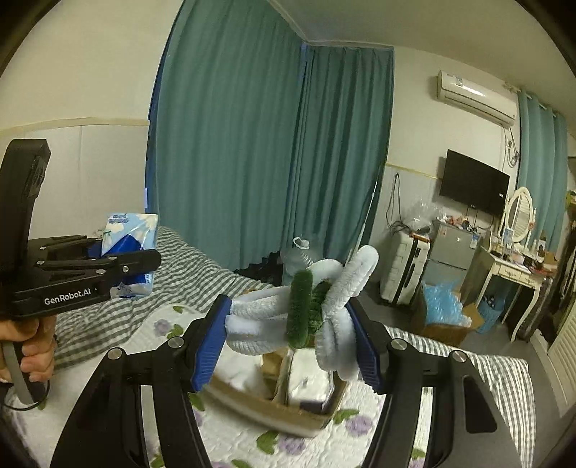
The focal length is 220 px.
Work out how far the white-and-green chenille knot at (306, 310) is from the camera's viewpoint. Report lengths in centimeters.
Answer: Around 10.2 cm.
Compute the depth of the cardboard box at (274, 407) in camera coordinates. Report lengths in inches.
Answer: Around 8.1 in.
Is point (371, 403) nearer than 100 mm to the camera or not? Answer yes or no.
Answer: No.
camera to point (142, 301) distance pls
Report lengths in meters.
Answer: Around 0.452 m.
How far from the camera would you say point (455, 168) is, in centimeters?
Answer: Around 146.3 cm.
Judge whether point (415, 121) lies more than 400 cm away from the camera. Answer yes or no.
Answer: No.
